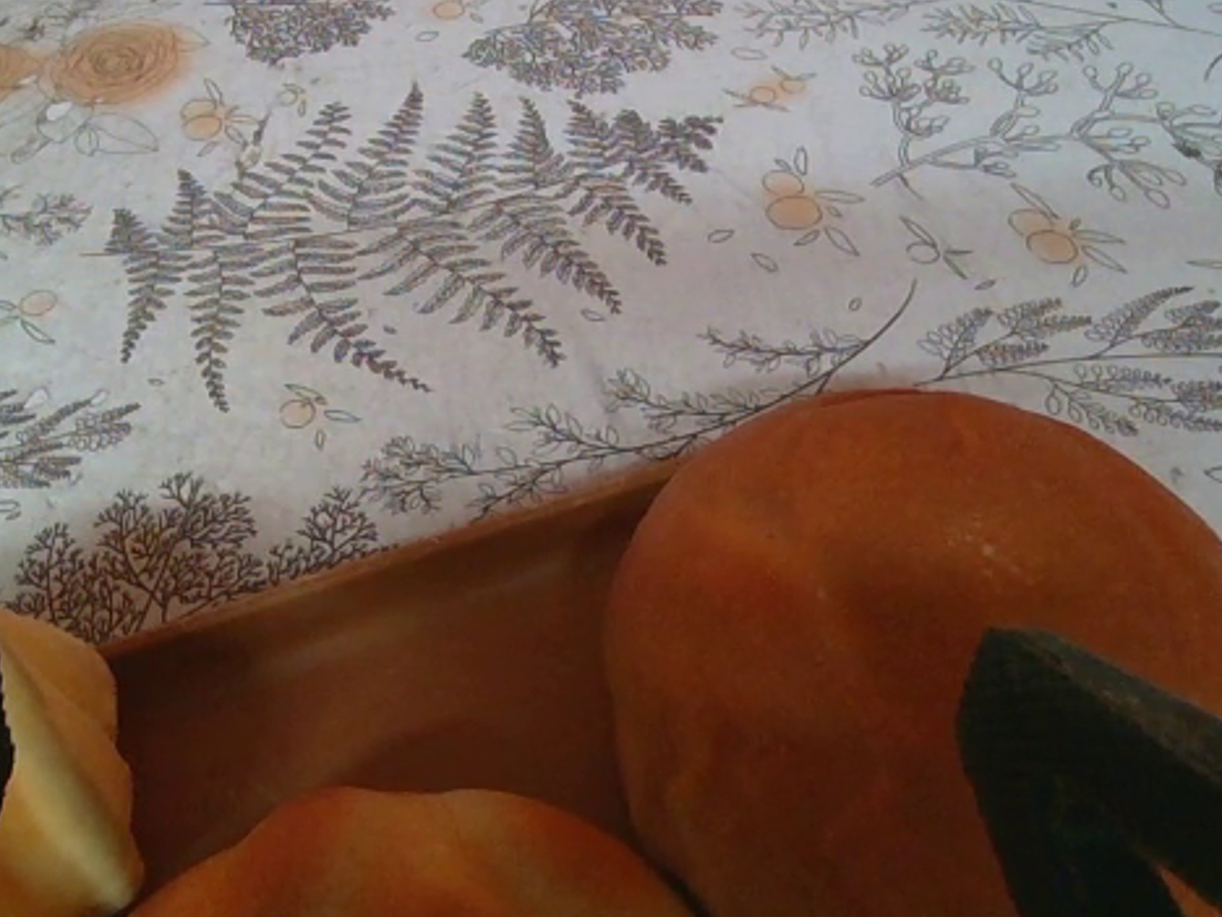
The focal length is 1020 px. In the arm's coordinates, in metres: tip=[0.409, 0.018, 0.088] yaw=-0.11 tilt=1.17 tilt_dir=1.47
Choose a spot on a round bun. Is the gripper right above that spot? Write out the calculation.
Round bun: pixel (818, 573)
Going straight down, the gripper lands at: (503, 839)
Offset right in the image: about 0.043 m
Offset up in the image: about 0.025 m
Image right, in the arm's axes = (cos(yaw), sin(yaw)) = (cos(-0.11), sin(-0.11)) = (0.994, -0.110)
Image up, in the arm's axes = (-sin(yaw), cos(yaw)) = (0.110, 0.994)
Move = offset right * image right + offset up * image up = 0.043 * (0.994, -0.110) + 0.025 * (0.110, 0.994) = (0.045, 0.020) m
New position = tip + move = (0.409, 0.018) + (0.045, 0.020) = (0.454, 0.038) m
Distance to move = sqrt(0.045^2 + 0.020^2) = 0.049 m
Lined up (within 0.02 m)? 0.049 >= 0.02, so no
